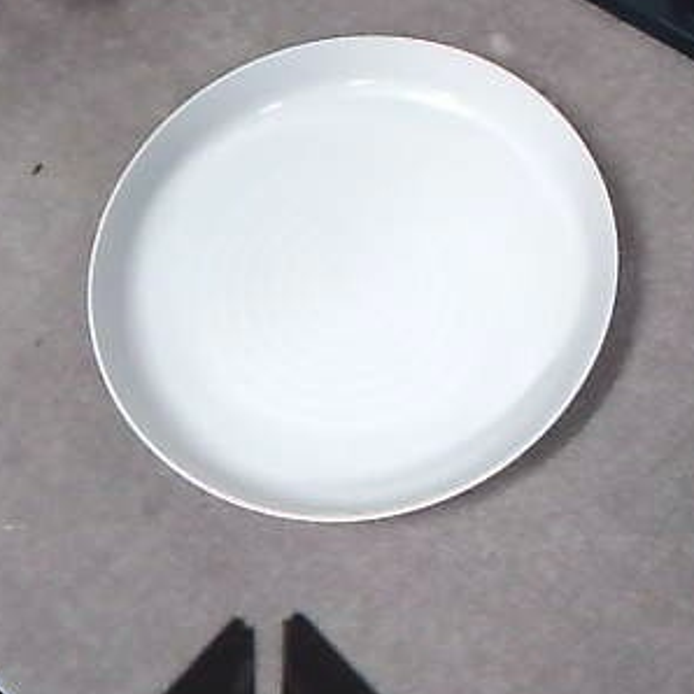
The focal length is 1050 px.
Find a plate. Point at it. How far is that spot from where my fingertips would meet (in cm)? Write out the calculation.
Where the fingertips would meet: pixel (271, 652), depth ≈ 12.3 cm
Plate: pixel (355, 257), depth ≈ 38.3 cm
Forward = object depth − fingertip depth = 38.3 − 12.3 = 26.0 cm
Right of the fingertips ≈ 3.3 cm
Down from the fingertips ≈ -8.2 cm
Straight-line distance = √(forward² + right² + down²) = √(26.0² + 3.3² + (-8.2)²) = 27.5 cm
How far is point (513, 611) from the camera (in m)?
0.336
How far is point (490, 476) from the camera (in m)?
0.350
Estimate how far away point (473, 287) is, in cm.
37.0
